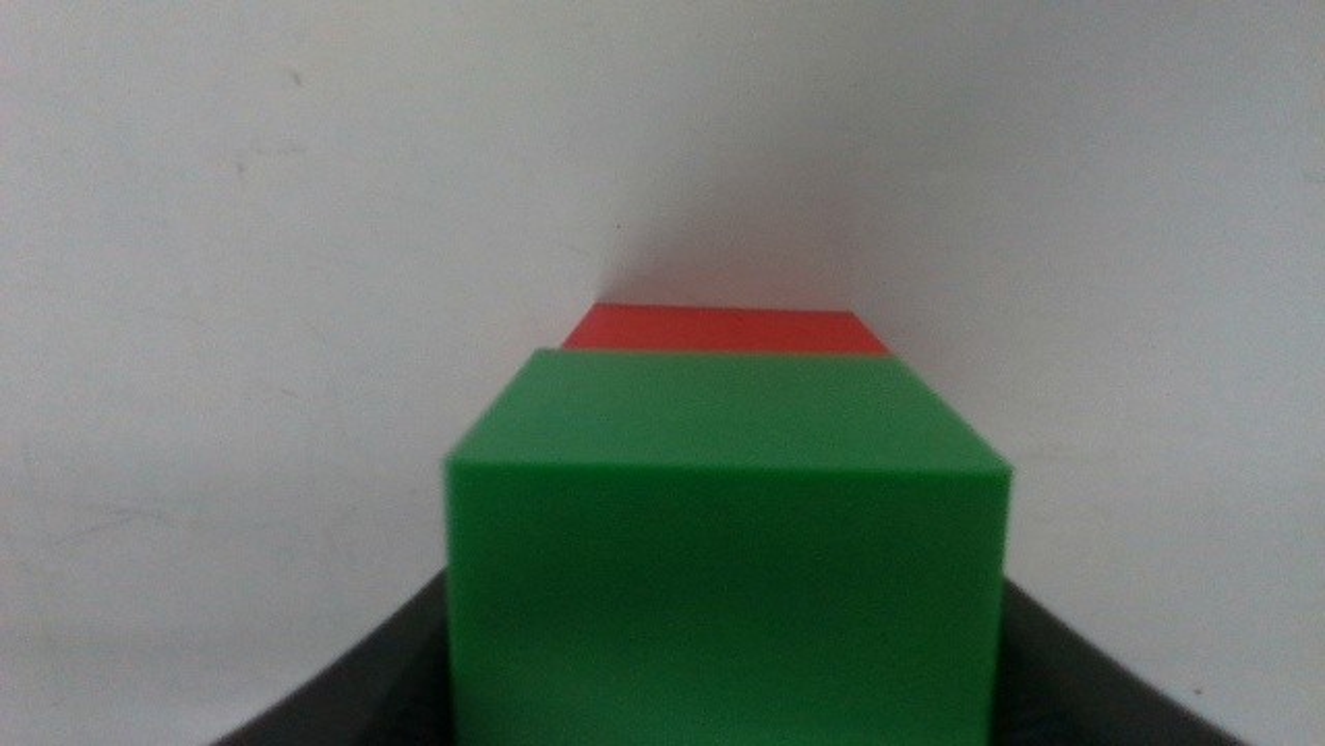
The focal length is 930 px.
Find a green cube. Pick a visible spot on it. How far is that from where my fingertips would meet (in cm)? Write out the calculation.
Where the fingertips would meet: pixel (706, 630), depth ≈ 11.9 cm
Green cube: pixel (729, 510), depth ≈ 8.6 cm
Forward = object depth - fingertip depth = 8.6 - 11.9 = -3.3 cm
Right of the fingertips ≈ 0.0 cm
Down from the fingertips ≈ -2.0 cm
Total distance = sqrt(forward^2 + right^2 + down^2) = sqrt((-3.3)^2 + 0.0^2 + (-2.0)^2) = 3.9 cm
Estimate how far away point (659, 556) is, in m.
0.087
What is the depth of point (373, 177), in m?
0.175
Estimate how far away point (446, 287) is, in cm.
17.8
